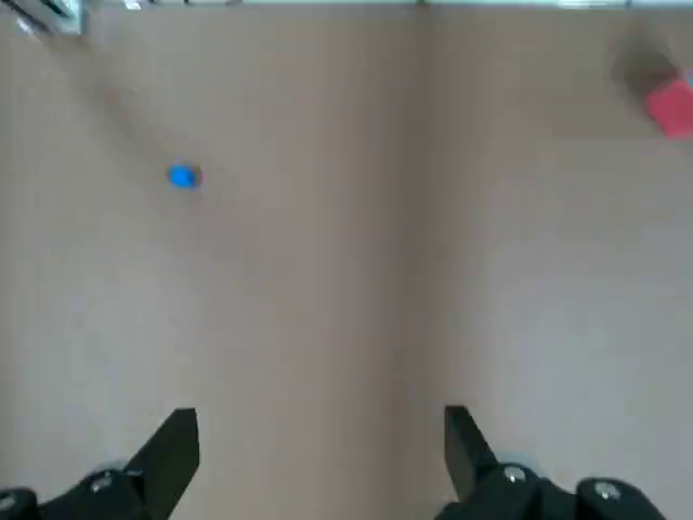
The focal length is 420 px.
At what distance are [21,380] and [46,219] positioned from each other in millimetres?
218

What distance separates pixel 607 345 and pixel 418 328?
0.816 ft

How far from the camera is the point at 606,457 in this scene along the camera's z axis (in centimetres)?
54.9

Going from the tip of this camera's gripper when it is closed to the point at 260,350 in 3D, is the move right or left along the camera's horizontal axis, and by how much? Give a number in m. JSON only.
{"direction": "left", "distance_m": 0.109}

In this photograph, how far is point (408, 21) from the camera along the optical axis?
53.1cm

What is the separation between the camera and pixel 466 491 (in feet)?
0.352

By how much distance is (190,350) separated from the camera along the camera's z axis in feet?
1.837

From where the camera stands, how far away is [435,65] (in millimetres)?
533

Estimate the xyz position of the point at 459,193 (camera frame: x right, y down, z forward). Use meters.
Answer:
(0.144, -0.088, 0.540)

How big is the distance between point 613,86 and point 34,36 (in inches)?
29.21

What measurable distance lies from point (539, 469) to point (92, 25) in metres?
0.822

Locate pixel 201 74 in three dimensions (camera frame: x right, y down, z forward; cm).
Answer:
(-18.8, -24.2, 53.6)

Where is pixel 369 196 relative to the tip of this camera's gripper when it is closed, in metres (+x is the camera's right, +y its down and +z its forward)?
(0.037, -0.139, 0.386)

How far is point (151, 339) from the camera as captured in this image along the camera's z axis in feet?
1.832

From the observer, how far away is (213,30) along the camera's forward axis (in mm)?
533

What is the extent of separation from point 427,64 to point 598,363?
0.447 metres

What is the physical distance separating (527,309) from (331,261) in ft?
0.860

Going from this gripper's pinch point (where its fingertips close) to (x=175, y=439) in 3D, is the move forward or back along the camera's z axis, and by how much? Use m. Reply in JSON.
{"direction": "back", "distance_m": 0.034}

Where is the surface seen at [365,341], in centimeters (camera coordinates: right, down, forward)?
(2.3, 10.4, 54.9)

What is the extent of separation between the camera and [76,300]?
55.3 centimetres

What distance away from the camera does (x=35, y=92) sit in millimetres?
538

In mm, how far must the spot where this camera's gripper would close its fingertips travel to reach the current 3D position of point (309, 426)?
430
